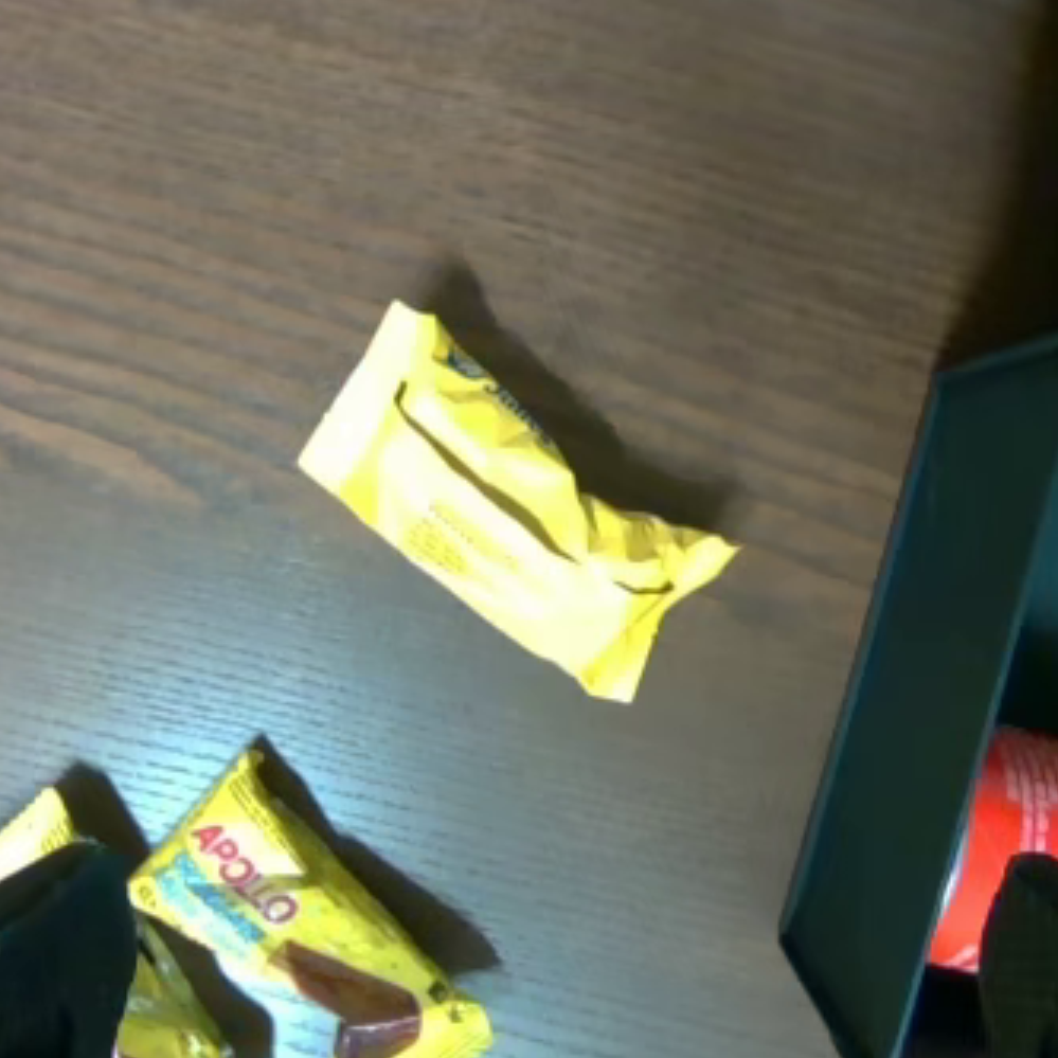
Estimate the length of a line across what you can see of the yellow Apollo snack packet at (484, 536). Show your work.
True size ~ 4.8 cm
Edges: (447, 585), (553, 446)
Apparent size = sqrt((553 - 447)**2 + (585 - 446)**2) = 175 px
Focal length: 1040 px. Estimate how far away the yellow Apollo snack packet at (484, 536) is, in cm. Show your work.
Distance = focal length * true size / apparent size = 1040 * 4.8 / 175 = 28.5 cm
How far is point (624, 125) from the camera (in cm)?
30.6
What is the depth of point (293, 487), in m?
0.31
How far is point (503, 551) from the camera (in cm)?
27.5
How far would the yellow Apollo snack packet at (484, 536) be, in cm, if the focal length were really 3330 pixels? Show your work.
Distance = focal length * true size / apparent size = 3330 * 4.8 / 175 = 91.3 cm
